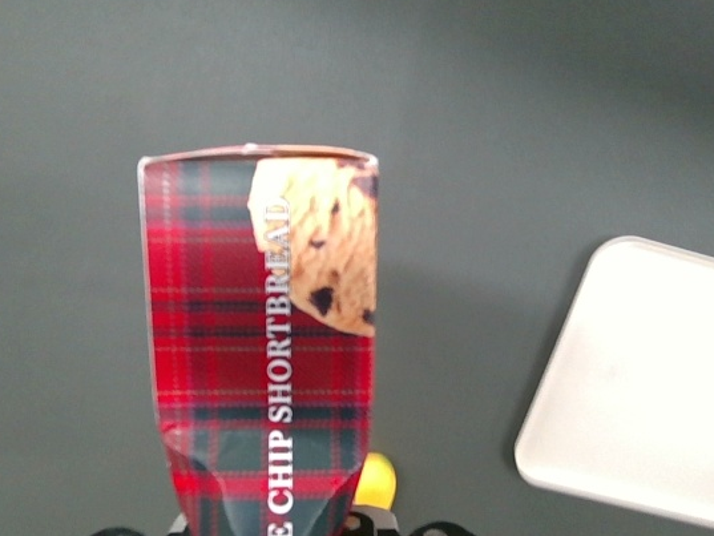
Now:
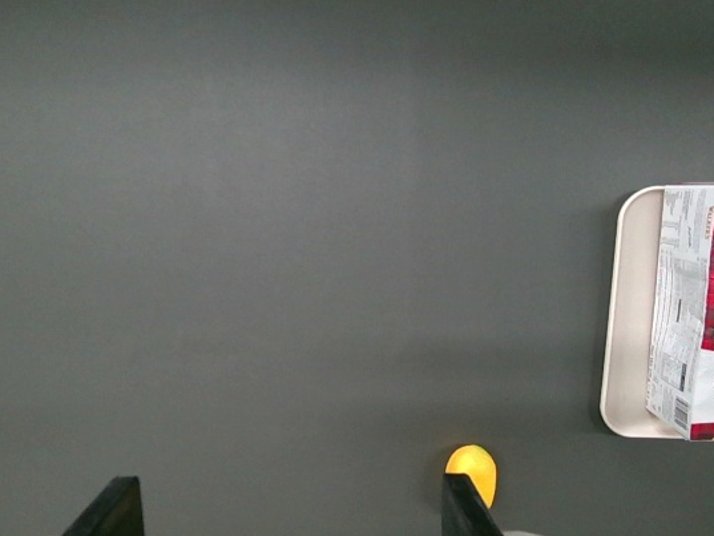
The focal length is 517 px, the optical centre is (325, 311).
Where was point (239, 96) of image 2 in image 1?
[209, 5]
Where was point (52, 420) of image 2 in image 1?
out of view
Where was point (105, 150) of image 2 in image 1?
[26, 25]
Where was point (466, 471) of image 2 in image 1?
[366, 482]
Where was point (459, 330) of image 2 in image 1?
[396, 337]
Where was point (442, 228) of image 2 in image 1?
[406, 224]
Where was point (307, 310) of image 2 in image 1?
hidden
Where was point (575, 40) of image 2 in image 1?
[606, 51]
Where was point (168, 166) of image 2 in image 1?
[104, 69]
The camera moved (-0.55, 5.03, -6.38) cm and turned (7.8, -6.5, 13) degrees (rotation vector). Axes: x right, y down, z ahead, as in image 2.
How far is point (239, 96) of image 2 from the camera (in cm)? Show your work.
Match in image 1: (209, 5)
Lens distortion: small
With the camera's turn undone = (209, 5) rotated by (-7.8, 6.5, -13) degrees = (222, 123)
Disparity in y = 123 - 96 = 27 px
Pixels from centre = 123 - 311 = -188 px
Depth = (focal length × move down - pixels from centre × move ahead) / disparity = (517 × 5.03 - (-188) × (-6.38)) / 27 = (2600.51 - 1199.44) / 27 = 1401.07 / 27 = 51.9 cm
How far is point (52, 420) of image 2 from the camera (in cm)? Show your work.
Match in image 1: out of view, so can't triangulate
Estimated depth ≈ 60.2 cm
